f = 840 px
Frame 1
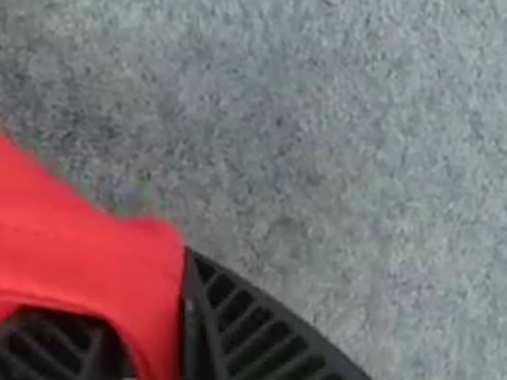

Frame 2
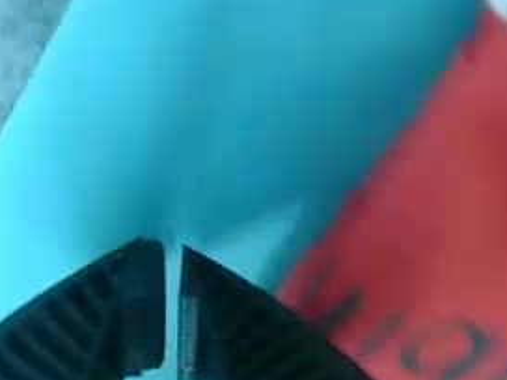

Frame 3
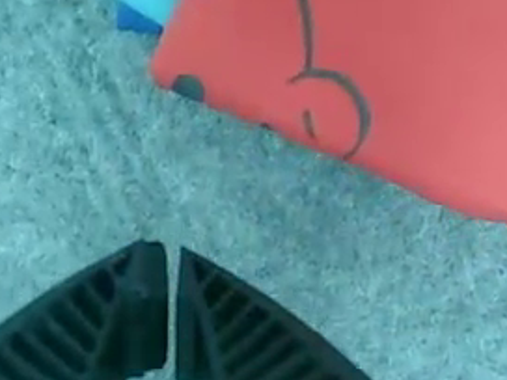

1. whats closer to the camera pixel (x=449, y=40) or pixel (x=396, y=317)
Pixel (x=449, y=40) is in front.
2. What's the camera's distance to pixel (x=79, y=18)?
I'd estimate 9.9 inches.
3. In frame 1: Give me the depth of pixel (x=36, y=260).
Pixel (x=36, y=260) sits about 4.8 inches away.
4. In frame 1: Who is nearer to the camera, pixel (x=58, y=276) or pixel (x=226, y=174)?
Pixel (x=58, y=276) is nearer.
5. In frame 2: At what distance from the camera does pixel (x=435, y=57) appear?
Estimated at 5.8 inches.
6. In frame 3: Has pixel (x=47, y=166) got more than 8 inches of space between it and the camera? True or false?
True
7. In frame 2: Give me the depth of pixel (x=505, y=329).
4.9 inches from the camera.
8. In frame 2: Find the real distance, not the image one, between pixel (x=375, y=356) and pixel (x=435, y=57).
2.1 inches
